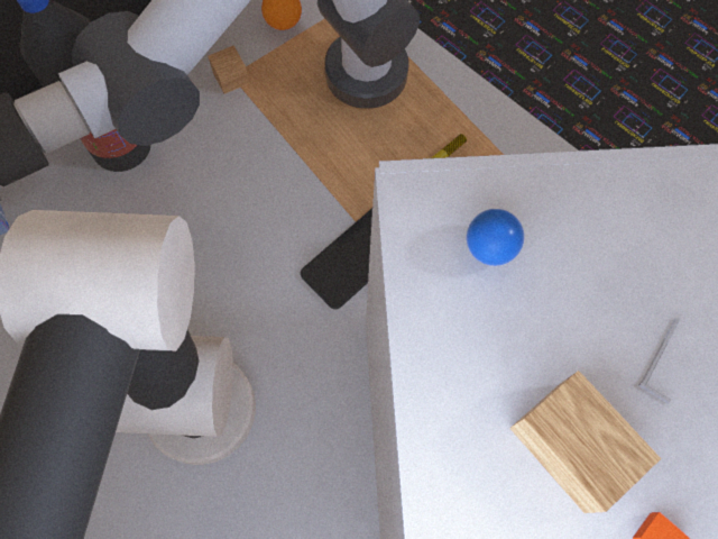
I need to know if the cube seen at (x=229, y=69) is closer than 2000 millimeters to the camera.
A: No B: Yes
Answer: B
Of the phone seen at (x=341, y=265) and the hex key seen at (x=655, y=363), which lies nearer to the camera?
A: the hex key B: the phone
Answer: A
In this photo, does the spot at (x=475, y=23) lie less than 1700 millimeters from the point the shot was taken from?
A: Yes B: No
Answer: B
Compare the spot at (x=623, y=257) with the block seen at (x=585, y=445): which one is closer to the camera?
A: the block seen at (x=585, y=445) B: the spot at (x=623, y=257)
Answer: A
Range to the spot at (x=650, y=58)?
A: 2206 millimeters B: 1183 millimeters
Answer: A
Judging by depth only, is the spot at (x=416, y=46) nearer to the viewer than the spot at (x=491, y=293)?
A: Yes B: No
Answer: B
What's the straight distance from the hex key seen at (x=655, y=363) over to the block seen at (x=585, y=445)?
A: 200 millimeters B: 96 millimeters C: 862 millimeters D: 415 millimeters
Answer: B
